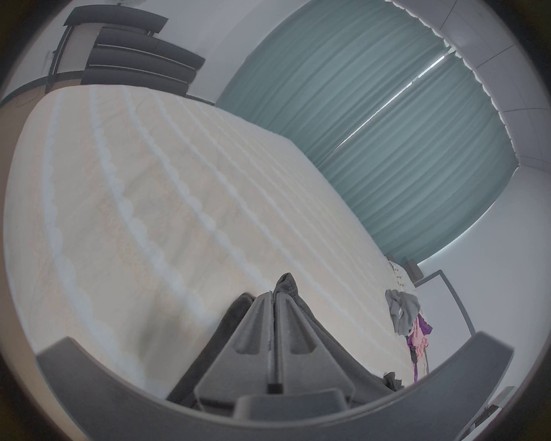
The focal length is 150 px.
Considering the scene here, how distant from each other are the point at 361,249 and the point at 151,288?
74.9 centimetres

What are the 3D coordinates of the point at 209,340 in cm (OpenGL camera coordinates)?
(-5.8, -10.6, -10.3)

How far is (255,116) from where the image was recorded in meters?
1.578

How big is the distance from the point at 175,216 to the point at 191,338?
125mm

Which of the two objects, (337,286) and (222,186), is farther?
(337,286)

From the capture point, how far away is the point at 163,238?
12.8 centimetres

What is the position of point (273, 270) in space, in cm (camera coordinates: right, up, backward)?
(-0.3, -7.0, -20.5)

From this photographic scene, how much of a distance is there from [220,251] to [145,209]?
0.096 meters

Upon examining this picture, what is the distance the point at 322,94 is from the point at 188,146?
1.664 metres

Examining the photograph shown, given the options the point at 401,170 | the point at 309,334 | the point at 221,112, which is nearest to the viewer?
the point at 309,334

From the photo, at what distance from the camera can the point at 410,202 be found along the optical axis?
122.1 cm

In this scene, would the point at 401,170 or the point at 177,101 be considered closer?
the point at 177,101

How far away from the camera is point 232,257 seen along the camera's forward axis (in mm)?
174

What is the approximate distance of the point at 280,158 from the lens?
0.589m

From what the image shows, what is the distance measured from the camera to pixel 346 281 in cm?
34.0

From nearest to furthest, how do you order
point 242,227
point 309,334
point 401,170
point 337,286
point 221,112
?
point 309,334 → point 242,227 → point 337,286 → point 221,112 → point 401,170

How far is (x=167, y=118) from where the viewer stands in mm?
230

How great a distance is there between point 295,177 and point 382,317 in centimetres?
59.0

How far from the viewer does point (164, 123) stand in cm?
21.4

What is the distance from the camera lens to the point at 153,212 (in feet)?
0.433

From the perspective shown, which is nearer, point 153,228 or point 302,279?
point 153,228

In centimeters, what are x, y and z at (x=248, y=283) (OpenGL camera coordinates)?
(-3.2, -7.4, -16.7)

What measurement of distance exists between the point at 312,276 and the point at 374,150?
1549mm
